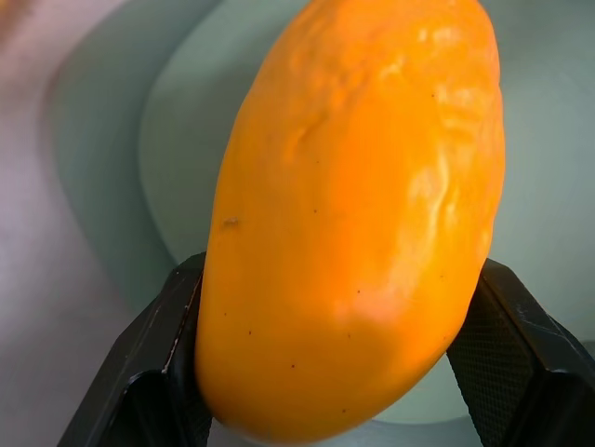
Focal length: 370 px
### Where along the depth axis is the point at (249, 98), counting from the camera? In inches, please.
About 2.6 inches.

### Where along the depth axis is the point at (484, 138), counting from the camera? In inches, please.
About 2.5 inches.

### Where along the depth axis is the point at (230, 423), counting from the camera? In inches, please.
About 2.6 inches.

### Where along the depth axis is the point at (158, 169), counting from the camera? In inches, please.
About 4.5 inches.

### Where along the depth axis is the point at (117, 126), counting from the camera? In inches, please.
About 4.6 inches.

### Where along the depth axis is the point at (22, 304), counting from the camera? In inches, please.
About 4.0 inches.

